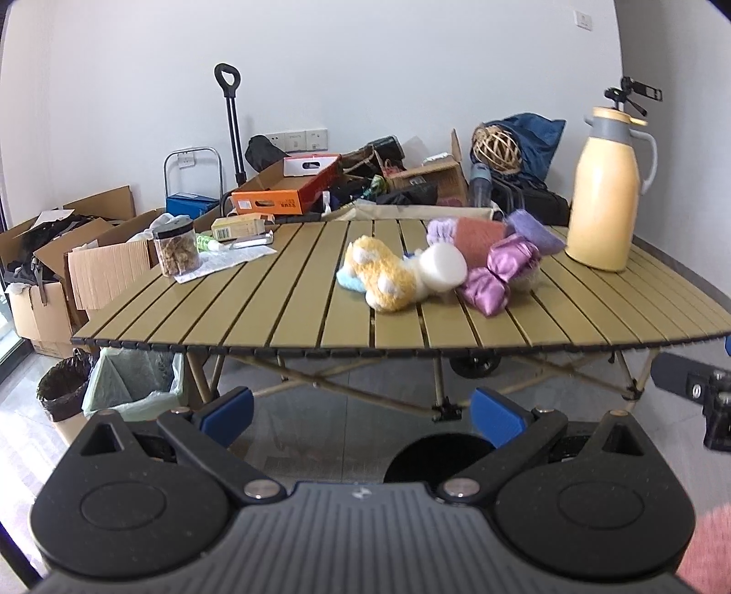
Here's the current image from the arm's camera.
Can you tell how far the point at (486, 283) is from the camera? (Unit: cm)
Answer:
40.9 centimeters
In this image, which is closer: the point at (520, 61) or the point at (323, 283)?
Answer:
the point at (323, 283)
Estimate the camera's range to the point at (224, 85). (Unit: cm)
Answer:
90.0 centimeters
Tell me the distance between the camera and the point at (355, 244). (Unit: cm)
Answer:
42.2 centimeters
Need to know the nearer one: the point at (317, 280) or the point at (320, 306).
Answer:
the point at (320, 306)
